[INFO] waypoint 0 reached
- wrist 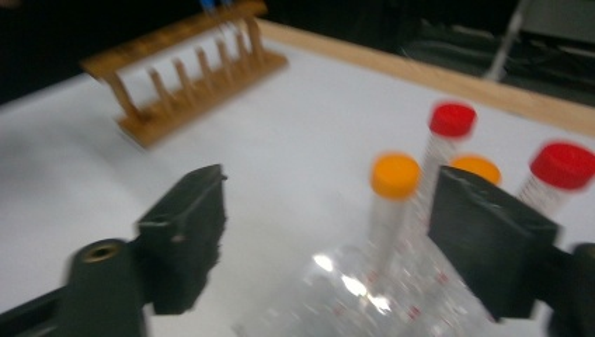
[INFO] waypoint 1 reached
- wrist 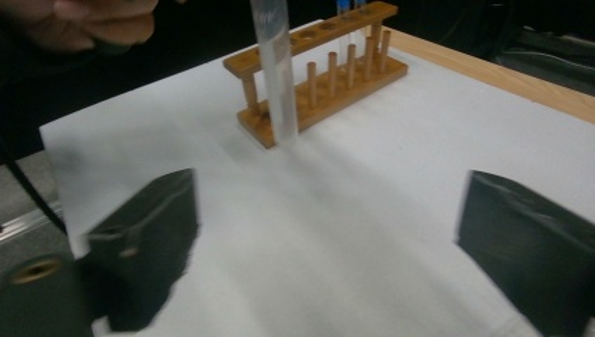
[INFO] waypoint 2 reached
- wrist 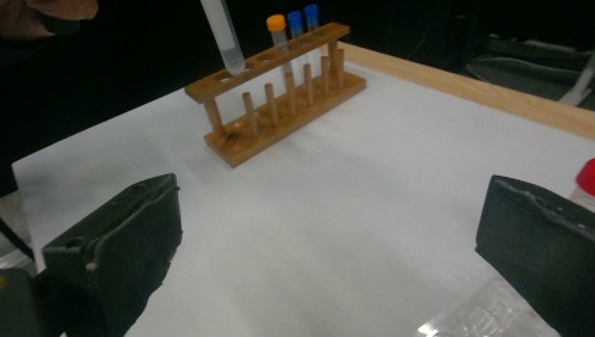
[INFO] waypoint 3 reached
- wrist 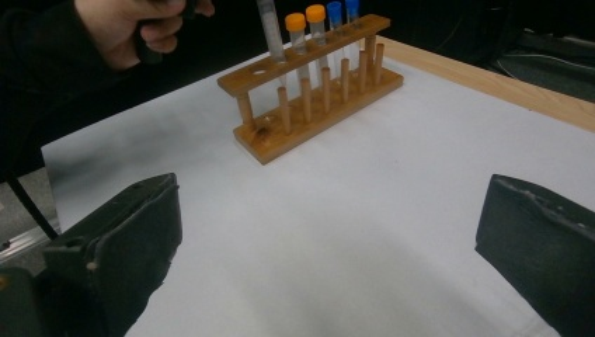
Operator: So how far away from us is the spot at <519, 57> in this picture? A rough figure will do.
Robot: Around 1642 mm
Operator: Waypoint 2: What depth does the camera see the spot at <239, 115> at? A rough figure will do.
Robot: Around 445 mm
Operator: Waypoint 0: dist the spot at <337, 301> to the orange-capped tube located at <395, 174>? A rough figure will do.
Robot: Around 122 mm
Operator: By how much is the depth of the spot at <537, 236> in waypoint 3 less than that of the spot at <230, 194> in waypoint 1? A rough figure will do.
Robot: 236 mm
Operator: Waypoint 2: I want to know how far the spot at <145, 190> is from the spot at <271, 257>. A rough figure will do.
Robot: Around 205 mm
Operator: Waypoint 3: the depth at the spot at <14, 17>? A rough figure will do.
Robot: Around 274 mm
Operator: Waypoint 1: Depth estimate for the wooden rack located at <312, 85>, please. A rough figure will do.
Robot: Around 344 mm
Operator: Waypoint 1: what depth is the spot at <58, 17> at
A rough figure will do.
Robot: Around 186 mm
